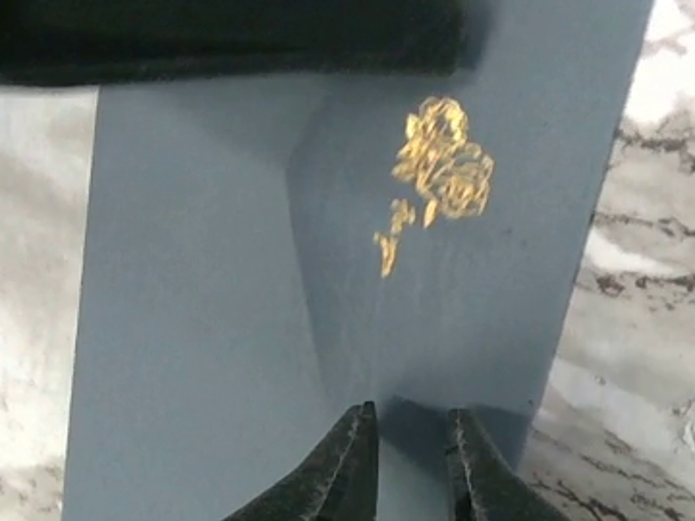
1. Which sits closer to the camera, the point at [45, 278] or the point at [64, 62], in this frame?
point at [64, 62]
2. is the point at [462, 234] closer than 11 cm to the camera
No.
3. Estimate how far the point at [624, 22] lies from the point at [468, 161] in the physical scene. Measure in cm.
3.6
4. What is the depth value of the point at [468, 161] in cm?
14.3
